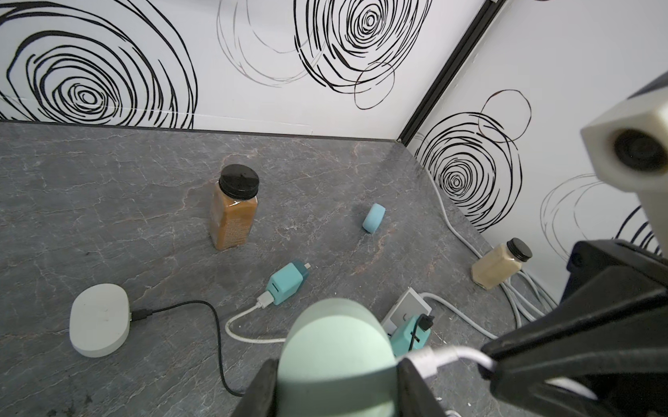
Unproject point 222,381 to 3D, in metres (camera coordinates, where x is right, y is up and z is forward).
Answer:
(-0.111, -0.162, 0.264)

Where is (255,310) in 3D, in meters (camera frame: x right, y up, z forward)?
(-0.096, -0.117, 0.324)

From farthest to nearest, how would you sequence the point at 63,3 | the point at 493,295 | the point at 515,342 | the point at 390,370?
the point at 493,295 > the point at 63,3 > the point at 515,342 > the point at 390,370

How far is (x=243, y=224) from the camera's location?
0.333 m

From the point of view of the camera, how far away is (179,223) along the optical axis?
0.355 meters

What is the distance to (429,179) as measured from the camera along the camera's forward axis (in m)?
0.751

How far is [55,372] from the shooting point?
8.73 inches

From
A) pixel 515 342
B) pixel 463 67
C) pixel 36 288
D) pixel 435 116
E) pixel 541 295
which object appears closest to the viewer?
pixel 515 342

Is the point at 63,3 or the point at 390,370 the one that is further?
the point at 63,3

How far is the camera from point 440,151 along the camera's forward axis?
0.805 metres

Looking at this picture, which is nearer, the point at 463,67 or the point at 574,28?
the point at 574,28

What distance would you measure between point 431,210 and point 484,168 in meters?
0.204

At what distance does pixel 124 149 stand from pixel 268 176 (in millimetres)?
209

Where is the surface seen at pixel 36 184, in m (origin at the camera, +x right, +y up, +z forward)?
(-0.346, 0.026, 0.314)

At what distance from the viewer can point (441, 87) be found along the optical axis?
0.762m

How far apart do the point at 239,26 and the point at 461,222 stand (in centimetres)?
61.5

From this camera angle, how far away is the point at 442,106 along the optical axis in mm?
787

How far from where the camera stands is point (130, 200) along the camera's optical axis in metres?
0.348

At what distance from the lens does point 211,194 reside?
407 mm

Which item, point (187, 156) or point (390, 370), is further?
point (187, 156)

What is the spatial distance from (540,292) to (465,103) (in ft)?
1.584

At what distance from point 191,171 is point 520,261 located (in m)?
0.580

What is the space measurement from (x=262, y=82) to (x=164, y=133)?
0.650 ft
